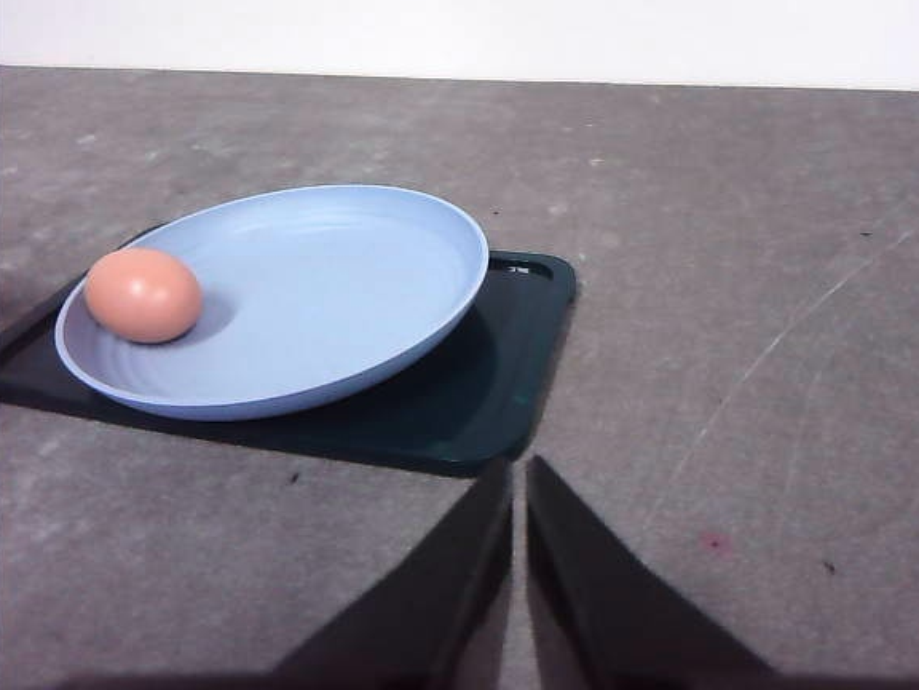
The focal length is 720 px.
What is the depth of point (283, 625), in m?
0.23
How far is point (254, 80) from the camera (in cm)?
73.3
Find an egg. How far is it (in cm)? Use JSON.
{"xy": [142, 294], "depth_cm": 32.5}
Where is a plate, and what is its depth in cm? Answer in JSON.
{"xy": [334, 283], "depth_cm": 38.1}
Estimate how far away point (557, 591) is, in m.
0.08
